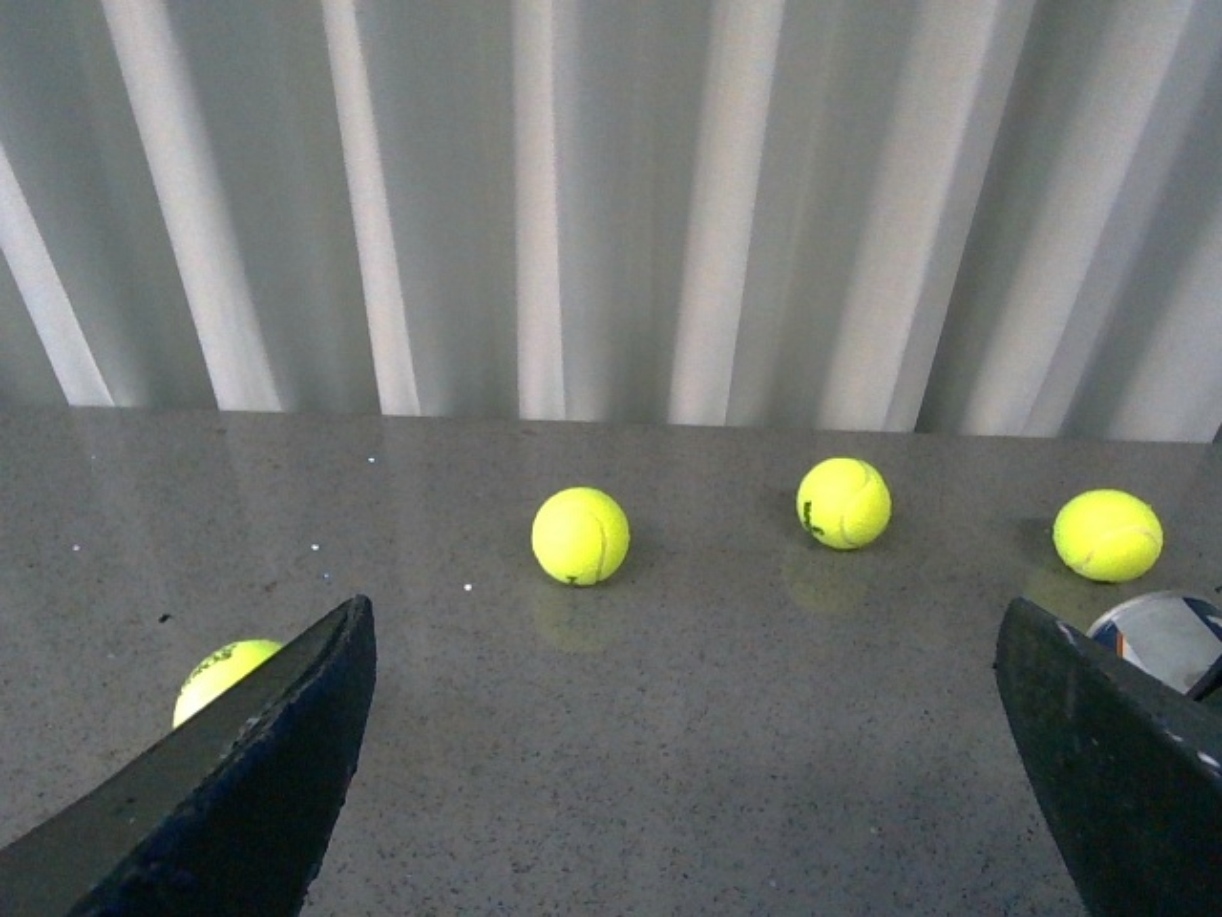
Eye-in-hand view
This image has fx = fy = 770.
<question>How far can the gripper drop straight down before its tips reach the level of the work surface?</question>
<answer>About 27.7 cm</answer>
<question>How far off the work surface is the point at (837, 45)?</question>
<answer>About 33.3 cm</answer>
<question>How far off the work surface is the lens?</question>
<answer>About 34.7 cm</answer>
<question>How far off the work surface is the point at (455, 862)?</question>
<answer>About 0.0 cm</answer>
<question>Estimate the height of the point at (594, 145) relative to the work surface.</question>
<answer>About 25.3 cm</answer>
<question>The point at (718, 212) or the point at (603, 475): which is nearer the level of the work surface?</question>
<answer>The point at (603, 475)</answer>
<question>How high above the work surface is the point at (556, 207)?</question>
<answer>About 20.5 cm</answer>
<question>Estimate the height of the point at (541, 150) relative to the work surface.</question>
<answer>About 24.9 cm</answer>
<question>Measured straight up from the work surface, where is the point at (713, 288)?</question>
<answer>About 14.0 cm</answer>
